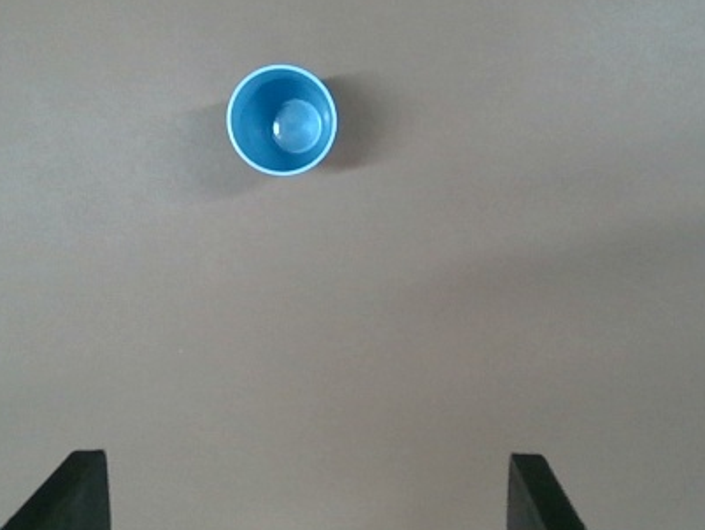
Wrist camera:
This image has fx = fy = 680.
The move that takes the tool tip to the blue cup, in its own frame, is 0.049 meters to the left, 0.135 meters up and 0.426 meters forward.
